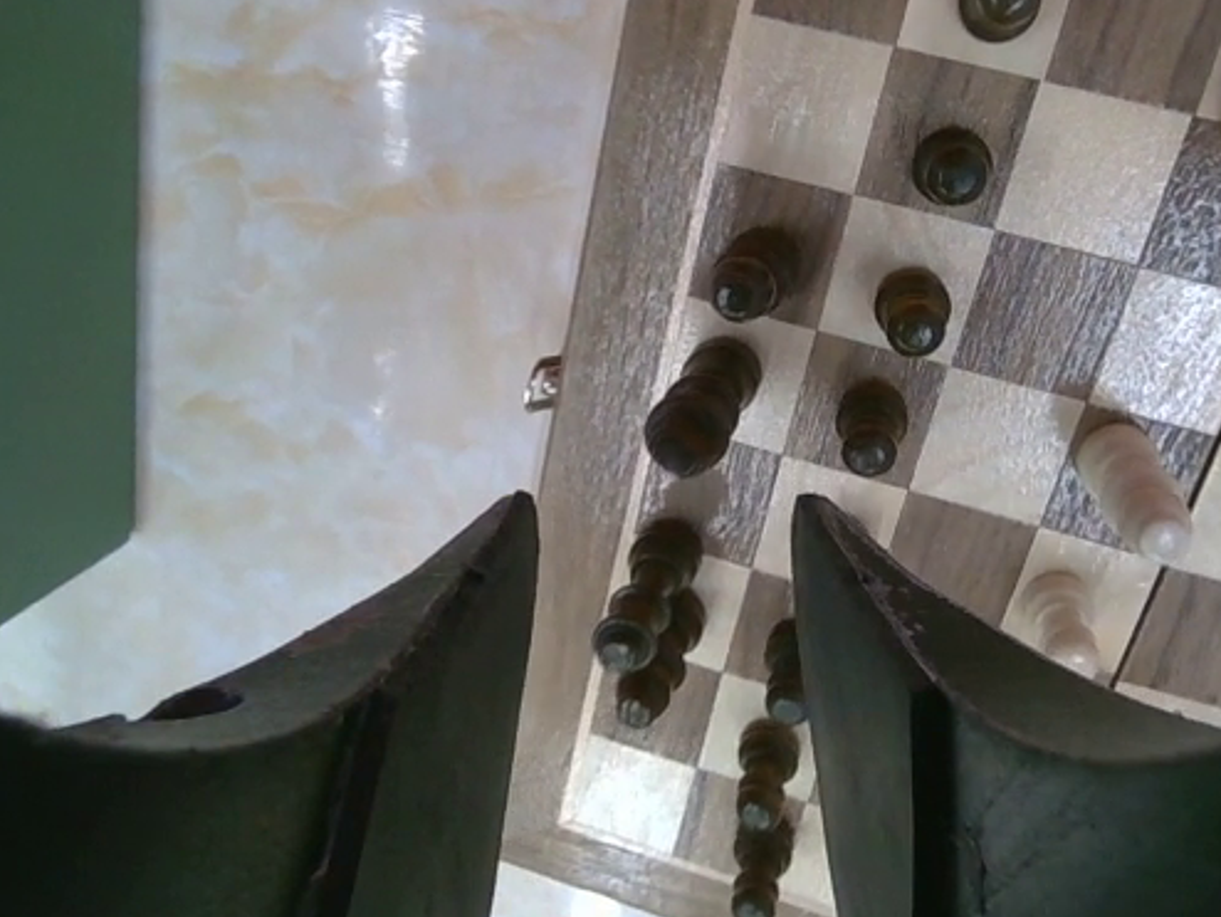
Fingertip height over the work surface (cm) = 10.1
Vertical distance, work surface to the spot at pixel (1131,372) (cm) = 2.5
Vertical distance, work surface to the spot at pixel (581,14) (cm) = 0.0
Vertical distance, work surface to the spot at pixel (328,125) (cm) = 0.0
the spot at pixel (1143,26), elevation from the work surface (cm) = 2.5
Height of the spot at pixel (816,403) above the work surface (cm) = 2.5
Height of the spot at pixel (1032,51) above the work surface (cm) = 2.5
